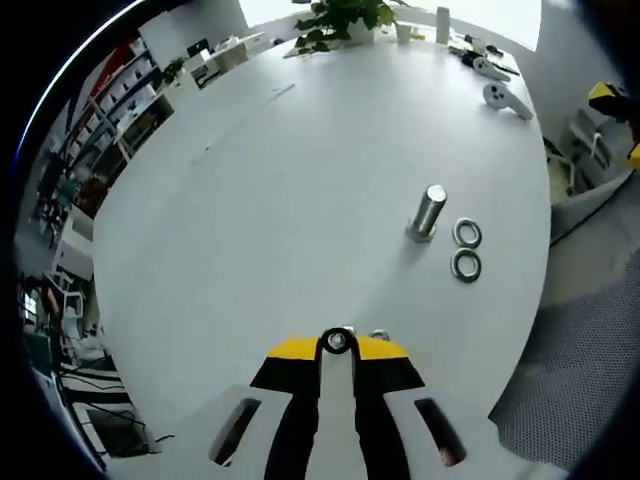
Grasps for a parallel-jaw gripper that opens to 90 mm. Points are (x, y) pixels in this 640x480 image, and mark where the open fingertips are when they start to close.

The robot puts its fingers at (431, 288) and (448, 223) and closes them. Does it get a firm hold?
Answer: No

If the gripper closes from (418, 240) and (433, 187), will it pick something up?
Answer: Yes

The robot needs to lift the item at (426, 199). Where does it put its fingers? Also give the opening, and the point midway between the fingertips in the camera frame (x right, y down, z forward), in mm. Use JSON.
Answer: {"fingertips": [[403, 225], [451, 203]], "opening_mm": 57, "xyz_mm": [86, -27, 176]}

